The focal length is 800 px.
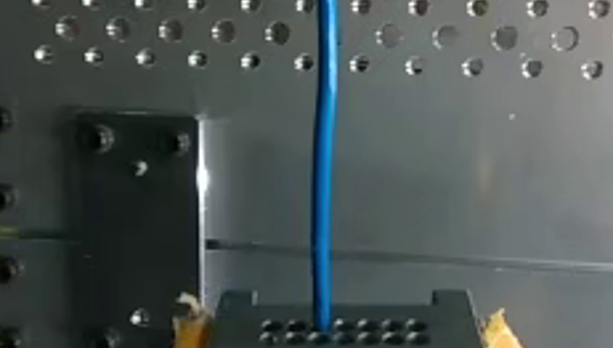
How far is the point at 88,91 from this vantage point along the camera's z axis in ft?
1.012

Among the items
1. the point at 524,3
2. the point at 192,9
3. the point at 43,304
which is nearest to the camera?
the point at 524,3

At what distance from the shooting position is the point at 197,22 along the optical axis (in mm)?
297

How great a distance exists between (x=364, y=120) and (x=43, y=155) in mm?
126

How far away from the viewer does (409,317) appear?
119 mm

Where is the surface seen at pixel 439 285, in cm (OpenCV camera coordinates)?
(5.0, 4.2, 29.5)

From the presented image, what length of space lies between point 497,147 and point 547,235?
1.45 inches

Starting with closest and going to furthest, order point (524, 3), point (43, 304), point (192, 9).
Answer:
point (524, 3) < point (192, 9) < point (43, 304)

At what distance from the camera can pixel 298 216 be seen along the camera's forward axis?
0.301 metres

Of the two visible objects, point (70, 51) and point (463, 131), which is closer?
point (463, 131)

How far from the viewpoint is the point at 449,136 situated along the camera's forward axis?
28.6cm

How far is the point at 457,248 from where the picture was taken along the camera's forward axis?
0.956 feet

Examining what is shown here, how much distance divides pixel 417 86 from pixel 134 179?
11.2 cm

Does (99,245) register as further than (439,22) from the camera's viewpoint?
Yes

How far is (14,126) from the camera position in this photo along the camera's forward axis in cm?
31.6

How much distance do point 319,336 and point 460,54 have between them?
18.6 cm

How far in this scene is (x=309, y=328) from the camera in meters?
0.117

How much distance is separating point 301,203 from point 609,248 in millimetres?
113

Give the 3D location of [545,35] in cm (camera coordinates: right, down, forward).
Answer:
(8.2, -4.7, 27.6)

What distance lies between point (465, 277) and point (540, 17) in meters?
0.095

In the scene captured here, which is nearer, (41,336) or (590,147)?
(590,147)

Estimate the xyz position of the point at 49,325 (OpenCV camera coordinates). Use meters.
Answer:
(-0.105, 0.062, 0.326)

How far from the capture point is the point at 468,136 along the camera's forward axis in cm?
28.5
